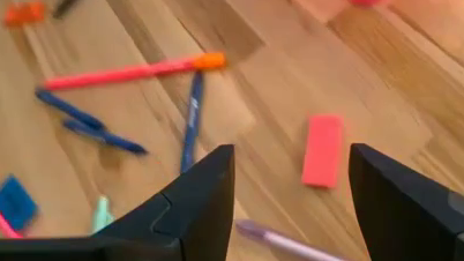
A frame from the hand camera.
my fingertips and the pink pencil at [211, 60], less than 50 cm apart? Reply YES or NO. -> YES
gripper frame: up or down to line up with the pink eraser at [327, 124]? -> down
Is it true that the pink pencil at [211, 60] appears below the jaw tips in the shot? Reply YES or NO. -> NO
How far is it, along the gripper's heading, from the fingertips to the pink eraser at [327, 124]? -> 14.3 cm
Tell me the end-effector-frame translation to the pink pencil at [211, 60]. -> left: 5.2 cm; down: 2.5 cm; forward: 19.9 cm
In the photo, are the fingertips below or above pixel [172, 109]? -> below
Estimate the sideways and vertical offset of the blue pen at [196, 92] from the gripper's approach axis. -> left: 6.3 cm; down: 4.7 cm
